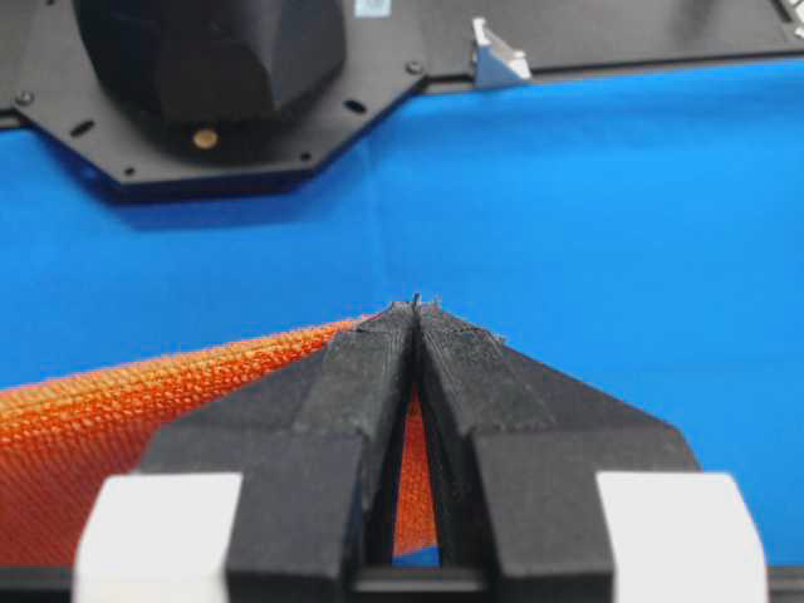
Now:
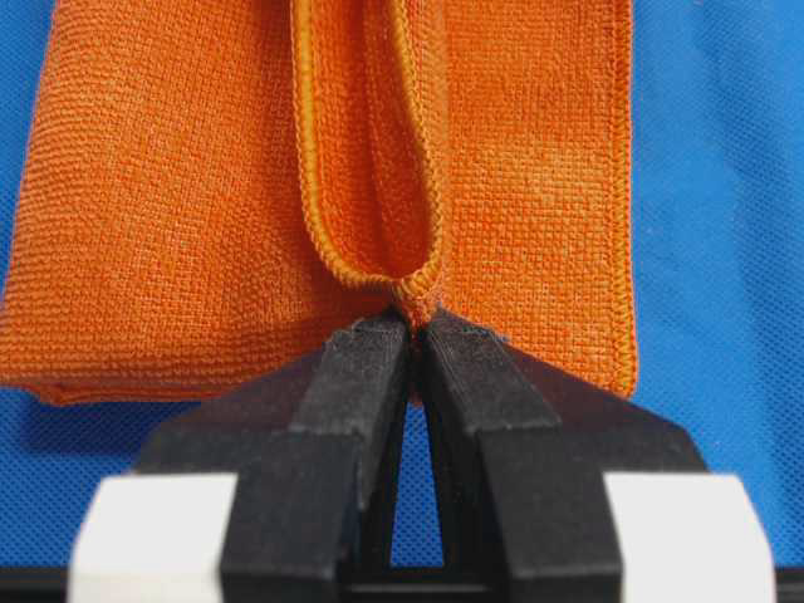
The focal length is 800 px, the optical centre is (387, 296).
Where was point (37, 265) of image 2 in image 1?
out of view
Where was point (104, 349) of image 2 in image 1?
out of view
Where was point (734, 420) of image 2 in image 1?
out of view
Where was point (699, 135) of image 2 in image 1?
out of view
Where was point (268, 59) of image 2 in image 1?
out of view
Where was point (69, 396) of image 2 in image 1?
out of view
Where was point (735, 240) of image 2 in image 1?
out of view
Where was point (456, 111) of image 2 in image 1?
out of view
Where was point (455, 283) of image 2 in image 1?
out of view
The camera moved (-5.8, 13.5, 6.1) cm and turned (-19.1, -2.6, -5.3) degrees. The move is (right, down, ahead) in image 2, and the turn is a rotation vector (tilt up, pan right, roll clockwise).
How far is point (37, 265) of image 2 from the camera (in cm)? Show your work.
In image 1: out of view, so can't triangulate
Depth by eye ≈ 17.3 cm
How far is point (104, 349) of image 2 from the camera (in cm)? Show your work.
In image 1: out of view, so can't triangulate
Depth by eye ≈ 16.9 cm
